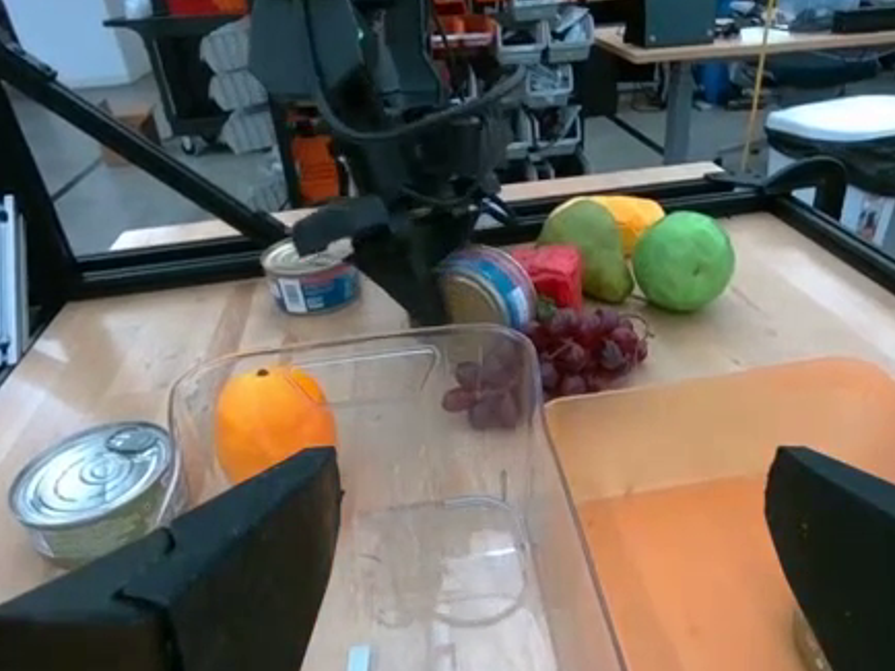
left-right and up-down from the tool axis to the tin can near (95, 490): 22.0 cm left / 13.6 cm down
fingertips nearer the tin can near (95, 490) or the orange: orange
